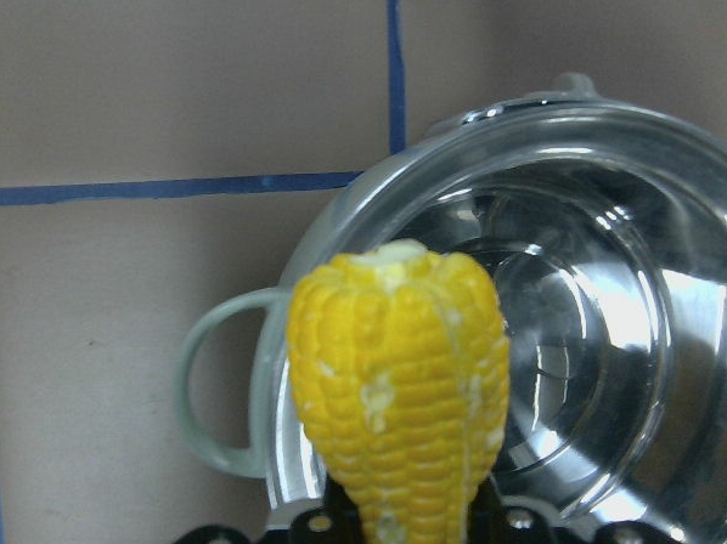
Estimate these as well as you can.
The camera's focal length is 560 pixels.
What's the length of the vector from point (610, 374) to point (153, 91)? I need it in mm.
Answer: 294 millimetres
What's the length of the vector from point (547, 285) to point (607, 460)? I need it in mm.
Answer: 99 millimetres
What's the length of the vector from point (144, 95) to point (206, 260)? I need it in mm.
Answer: 97 millimetres
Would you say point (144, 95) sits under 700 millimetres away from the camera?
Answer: Yes
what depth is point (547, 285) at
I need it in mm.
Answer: 304 millimetres
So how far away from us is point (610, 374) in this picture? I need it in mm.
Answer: 306 millimetres
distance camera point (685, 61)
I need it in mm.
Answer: 345 millimetres
